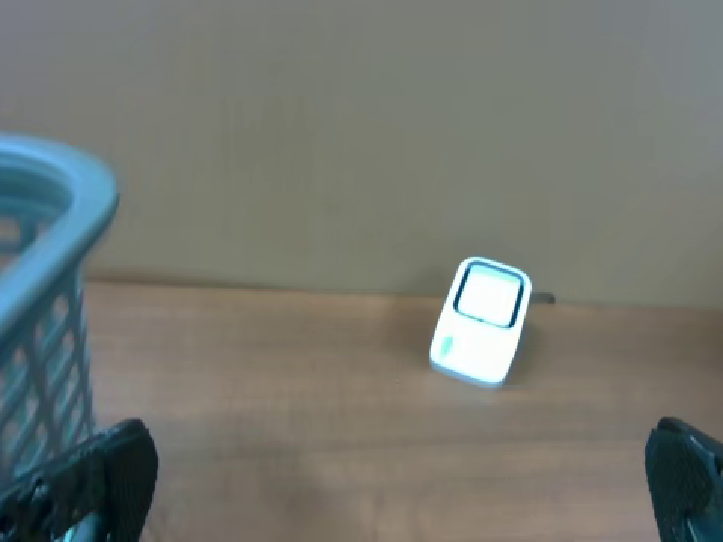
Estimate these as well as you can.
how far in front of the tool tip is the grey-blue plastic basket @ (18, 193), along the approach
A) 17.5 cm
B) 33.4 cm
A
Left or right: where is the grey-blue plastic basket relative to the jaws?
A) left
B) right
A
